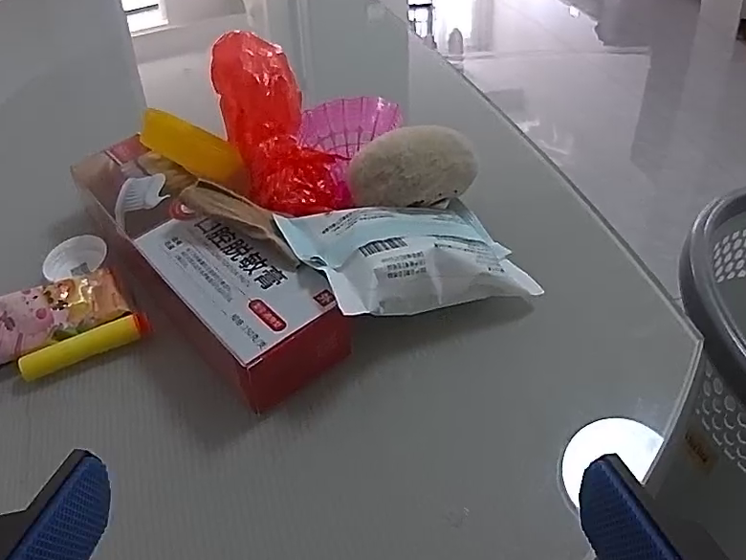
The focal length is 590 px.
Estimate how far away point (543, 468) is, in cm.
21.8
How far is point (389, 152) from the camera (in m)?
0.277
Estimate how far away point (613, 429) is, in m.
0.228
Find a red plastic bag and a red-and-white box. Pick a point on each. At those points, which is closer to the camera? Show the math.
Red plastic bag: at (257, 90), depth ≈ 31.1 cm
Red-and-white box: at (268, 323), depth ≈ 23.0 cm
Depths: 23.0 < 31.1
Closer: red-and-white box
